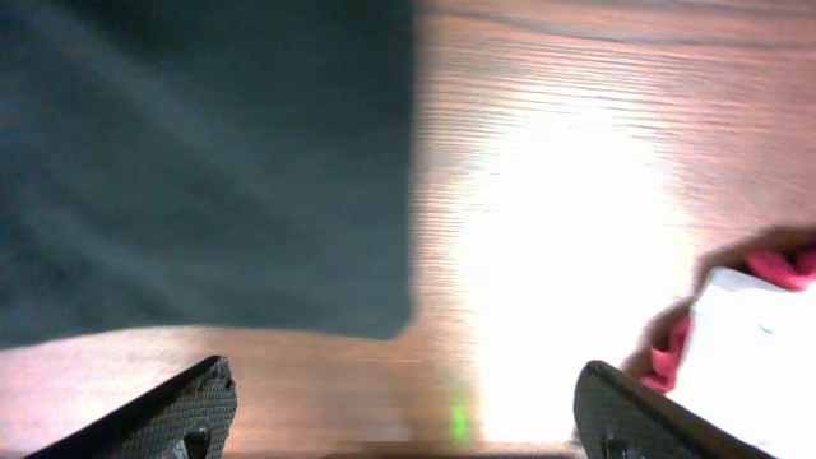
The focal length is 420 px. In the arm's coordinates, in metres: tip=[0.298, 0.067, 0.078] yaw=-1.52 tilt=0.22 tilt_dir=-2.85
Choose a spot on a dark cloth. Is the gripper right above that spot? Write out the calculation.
Dark cloth: at (205, 115)
Going straight down, the gripper lands at: (393, 182)
Error right in the image ≈ -0.067 m
Error up in the image ≈ 0.028 m
Image right, in the arm's axes = (cos(yaw), sin(yaw)) = (cos(-1.52), sin(-1.52)) = (0.051, -0.999)
Image up, in the arm's axes = (-sin(yaw), cos(yaw)) = (0.999, 0.051)
Move = error right × image right + error up × image up = -0.067 × (0.051, -0.999) + 0.028 × (0.999, 0.051) = (0.025, 0.068) m
Target = tip + move = (0.298, 0.067) + (0.025, 0.068) = (0.323, 0.135) m
Length of the move = √(0.025² + 0.068²) = 0.072 m
Lined up (within 0.02 m)? 0.072 ≥ 0.02, so no
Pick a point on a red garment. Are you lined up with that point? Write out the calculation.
Red garment: at (772, 268)
Going straight down, the gripper lands at: (393, 182)
Error right in the image ≈ 0.172 m
Error up in the image ≈ -0.043 m
Image right, in the arm's axes = (cos(yaw), sin(yaw)) = (cos(-1.52), sin(-1.52)) = (0.051, -0.999)
Image up, in the arm's axes = (-sin(yaw), cos(yaw)) = (0.999, 0.051)
Move = error right × image right + error up × image up = 0.172 × (0.051, -0.999) + (-0.043) × (0.999, 0.051) = (-0.034, -0.174) m
Target = tip + move = (0.298, 0.067) + (-0.034, -0.174) = (0.264, -0.107) m
Length of the move = √((-0.034)² + (-0.174)²) = 0.177 m
Lined up (within 0.02 m)? 0.177 ≥ 0.02, so no
